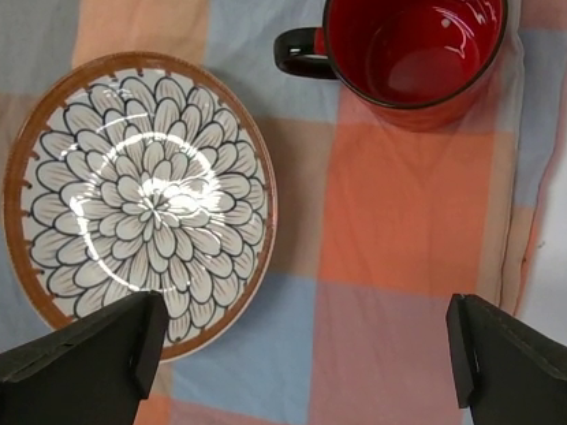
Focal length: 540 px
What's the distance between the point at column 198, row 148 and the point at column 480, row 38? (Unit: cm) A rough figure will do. About 19 centimetres apart.
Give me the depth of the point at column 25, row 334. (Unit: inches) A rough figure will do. Around 17 inches.
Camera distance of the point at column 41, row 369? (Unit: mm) Maybe 94 millimetres.
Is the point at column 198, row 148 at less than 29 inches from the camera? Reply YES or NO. YES.
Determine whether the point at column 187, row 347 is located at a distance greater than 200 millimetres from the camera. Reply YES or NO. YES.
